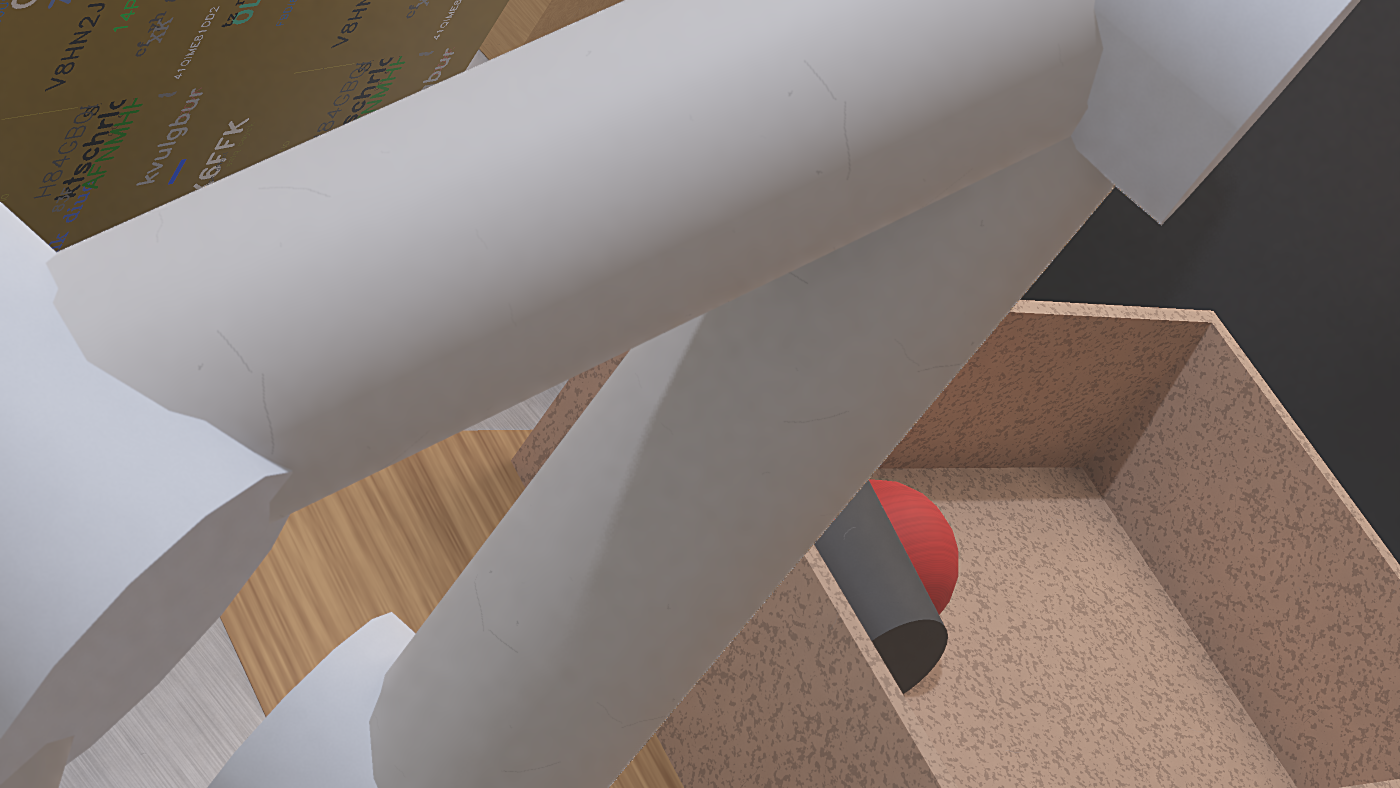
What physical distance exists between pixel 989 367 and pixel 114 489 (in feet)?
2.717

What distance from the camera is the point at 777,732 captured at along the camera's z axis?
3.519 feet

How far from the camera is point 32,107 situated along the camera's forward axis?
54.51 inches

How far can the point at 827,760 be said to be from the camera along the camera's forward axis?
105.1 cm

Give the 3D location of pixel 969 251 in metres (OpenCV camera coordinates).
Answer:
(0.068, -0.036, 0.673)

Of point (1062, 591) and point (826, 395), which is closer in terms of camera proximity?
point (826, 395)

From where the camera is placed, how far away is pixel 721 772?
3.600ft

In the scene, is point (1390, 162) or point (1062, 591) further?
point (1390, 162)

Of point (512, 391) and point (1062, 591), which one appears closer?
point (512, 391)

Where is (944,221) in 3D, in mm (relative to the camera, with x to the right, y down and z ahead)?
(62, -43, 669)

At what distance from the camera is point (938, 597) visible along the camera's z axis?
1201 mm

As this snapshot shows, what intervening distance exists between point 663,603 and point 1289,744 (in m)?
0.706

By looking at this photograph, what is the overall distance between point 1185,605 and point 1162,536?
0.129 ft

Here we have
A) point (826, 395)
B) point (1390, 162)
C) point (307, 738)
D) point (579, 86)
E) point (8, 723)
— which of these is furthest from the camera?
point (1390, 162)

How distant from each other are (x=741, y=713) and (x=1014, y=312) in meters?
0.299

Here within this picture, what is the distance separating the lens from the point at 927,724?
1227 mm

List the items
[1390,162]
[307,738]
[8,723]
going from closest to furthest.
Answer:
1. [8,723]
2. [307,738]
3. [1390,162]

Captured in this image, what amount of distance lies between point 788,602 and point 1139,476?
416 millimetres

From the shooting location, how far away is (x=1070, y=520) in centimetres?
141.6

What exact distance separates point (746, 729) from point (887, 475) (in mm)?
294

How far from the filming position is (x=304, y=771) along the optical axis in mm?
790

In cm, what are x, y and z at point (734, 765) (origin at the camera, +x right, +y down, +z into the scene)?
(1.4, 15.3, 109.1)

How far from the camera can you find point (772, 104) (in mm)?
599
